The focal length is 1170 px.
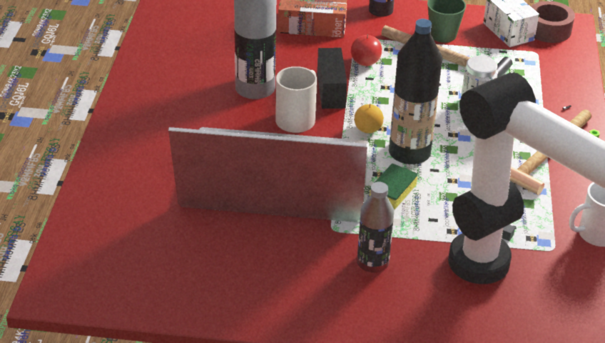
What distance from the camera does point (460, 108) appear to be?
195.4 centimetres

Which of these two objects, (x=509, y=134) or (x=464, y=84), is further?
(x=464, y=84)

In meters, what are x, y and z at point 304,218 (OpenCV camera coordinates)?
(0.003, 0.090, 2.246)

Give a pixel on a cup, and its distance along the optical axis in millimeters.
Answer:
(445, 18), 2669 millimeters

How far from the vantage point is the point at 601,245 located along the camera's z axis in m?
2.20

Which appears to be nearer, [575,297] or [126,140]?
[575,297]

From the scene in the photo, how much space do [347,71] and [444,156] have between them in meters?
0.35

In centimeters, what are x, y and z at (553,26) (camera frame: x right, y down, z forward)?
(58.1, -33.5, 270.6)

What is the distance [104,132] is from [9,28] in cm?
213.3

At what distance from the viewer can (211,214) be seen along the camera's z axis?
224.8cm

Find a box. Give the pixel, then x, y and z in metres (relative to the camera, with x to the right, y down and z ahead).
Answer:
[312,17], at (0.024, -0.355, 2.700)

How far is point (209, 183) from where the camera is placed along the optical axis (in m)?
2.19

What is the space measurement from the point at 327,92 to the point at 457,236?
0.49 metres

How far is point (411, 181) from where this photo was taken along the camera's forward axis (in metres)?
2.29

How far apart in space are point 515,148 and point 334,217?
446mm

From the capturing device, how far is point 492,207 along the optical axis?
202.5cm

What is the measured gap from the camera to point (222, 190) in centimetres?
220.4

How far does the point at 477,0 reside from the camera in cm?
464.0

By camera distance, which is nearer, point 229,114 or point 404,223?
point 404,223
